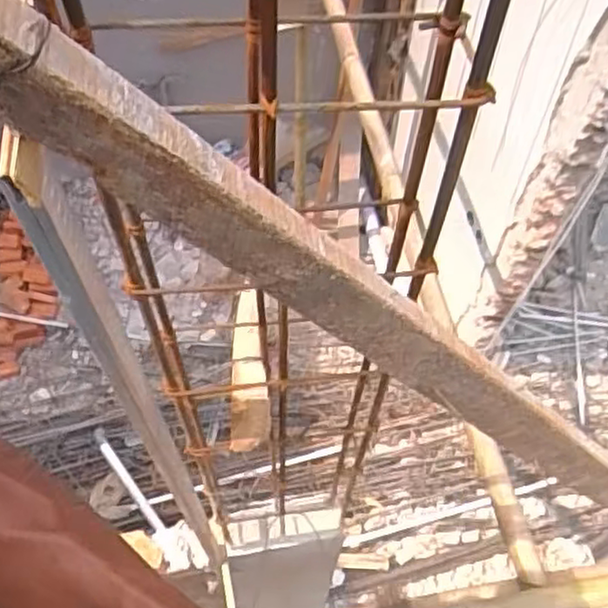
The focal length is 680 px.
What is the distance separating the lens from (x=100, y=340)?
47.5 cm

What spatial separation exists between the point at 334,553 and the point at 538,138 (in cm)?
152.7

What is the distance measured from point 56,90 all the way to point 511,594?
1266 mm

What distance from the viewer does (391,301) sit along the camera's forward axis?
42.2 centimetres

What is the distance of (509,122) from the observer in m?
2.587

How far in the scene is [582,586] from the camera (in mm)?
1230

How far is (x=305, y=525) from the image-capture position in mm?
1353

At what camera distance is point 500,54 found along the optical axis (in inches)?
97.70

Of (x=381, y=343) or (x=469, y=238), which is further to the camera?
(x=469, y=238)

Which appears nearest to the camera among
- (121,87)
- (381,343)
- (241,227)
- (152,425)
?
(121,87)

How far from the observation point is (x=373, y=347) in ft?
1.532

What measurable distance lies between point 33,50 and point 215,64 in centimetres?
21.5

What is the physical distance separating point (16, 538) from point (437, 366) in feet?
0.988

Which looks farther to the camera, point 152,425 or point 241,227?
point 152,425

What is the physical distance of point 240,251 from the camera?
36.3 centimetres

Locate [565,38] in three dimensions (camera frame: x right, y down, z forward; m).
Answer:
(0.823, -0.839, 2.222)

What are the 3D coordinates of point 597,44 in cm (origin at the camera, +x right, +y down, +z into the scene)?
(78.5, -69.7, 189.7)

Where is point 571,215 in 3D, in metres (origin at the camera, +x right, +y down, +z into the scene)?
(0.892, -0.295, 2.345)

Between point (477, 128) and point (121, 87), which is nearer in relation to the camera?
point (121, 87)

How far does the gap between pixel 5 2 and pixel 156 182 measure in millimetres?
96

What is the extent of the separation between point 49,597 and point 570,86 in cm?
208.2

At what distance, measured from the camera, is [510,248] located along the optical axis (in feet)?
8.509

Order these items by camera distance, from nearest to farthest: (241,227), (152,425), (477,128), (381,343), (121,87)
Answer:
(121,87), (241,227), (381,343), (152,425), (477,128)
